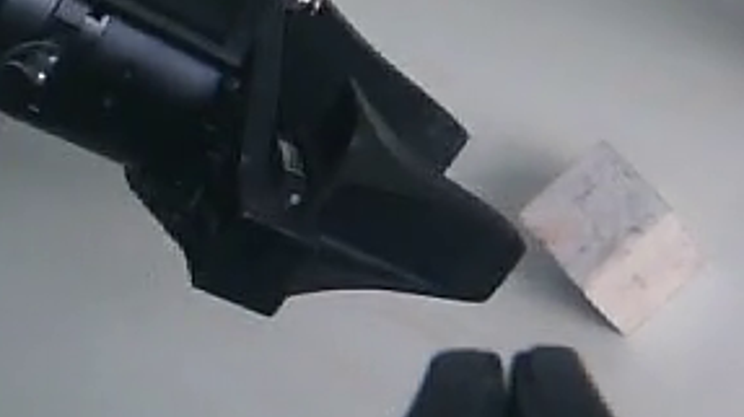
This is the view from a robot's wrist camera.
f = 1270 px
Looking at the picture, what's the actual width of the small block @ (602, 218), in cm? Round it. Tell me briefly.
roughly 5 cm
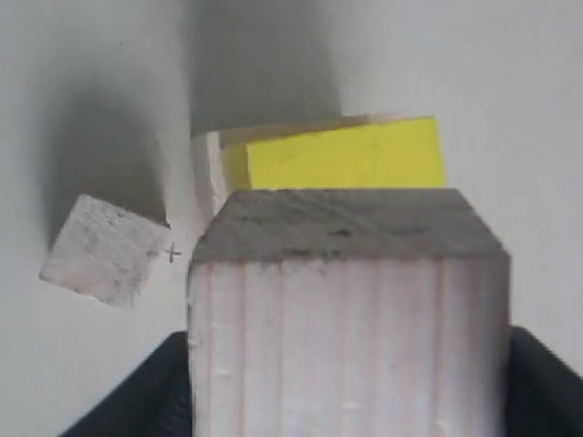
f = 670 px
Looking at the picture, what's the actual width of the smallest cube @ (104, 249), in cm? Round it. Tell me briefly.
roughly 4 cm
